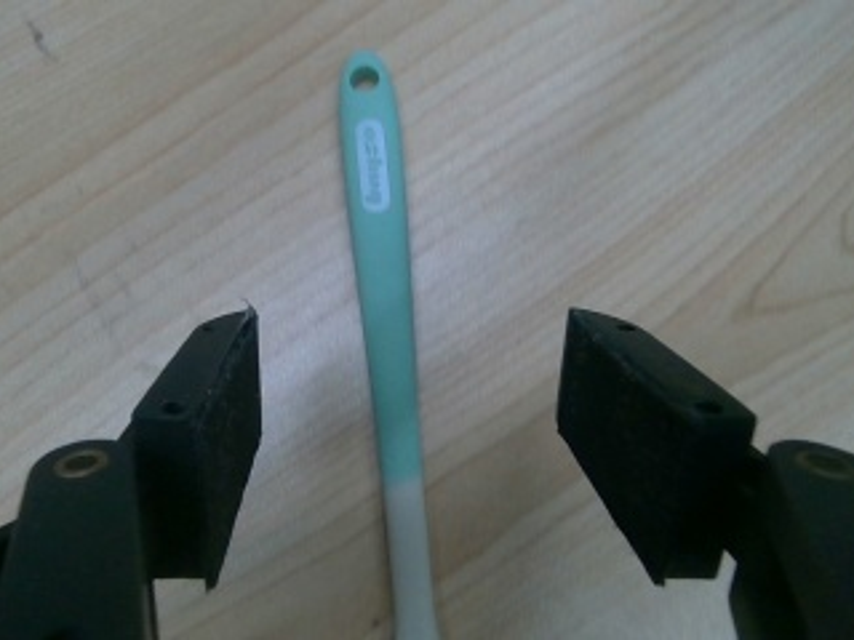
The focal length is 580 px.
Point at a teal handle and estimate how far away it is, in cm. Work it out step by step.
Position in the image: (372, 153)
Edge pixels: (364, 51), (398, 482)
Apparent span = √((398 − 364)² + (482 − 51)²) = 432 px
Physical span ≈ 11.1 cm
Distance from the camera = focal length × physical span ÷ apparent span = 580 × 11.1 ÷ 432 = 14.9 cm
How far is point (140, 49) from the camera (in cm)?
16.2
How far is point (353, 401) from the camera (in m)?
0.144
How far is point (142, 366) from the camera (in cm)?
14.9
